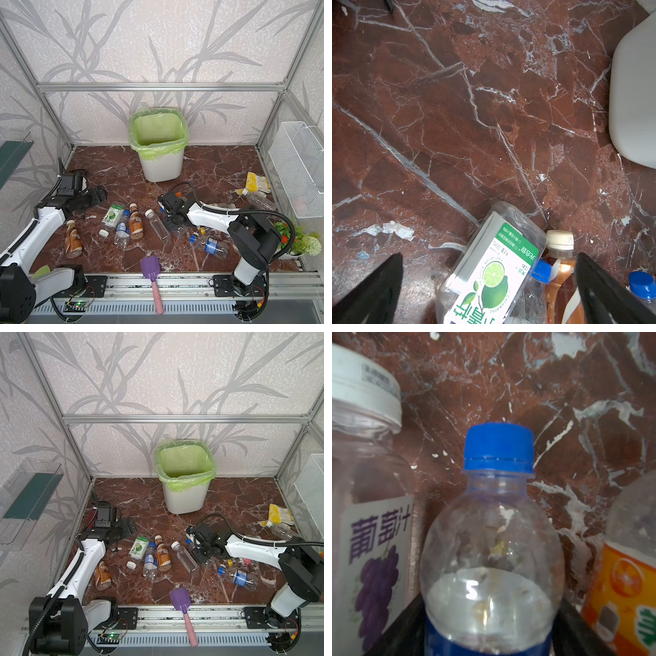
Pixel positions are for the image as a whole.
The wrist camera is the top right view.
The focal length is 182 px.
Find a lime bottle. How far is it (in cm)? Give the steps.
Location: (494, 275)
Edge pixels: (461, 255), (521, 294)
Apparent size = sqrt((521 - 461)^2 + (294 - 255)^2) = 72 px
Physical size ≈ 7.1 cm
Depth = focal length * physical size / apparent size = 182 * 7.1 / 72 = 17.9 cm
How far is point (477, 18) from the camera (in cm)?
23.1
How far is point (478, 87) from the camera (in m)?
0.23
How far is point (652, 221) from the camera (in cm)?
32.0
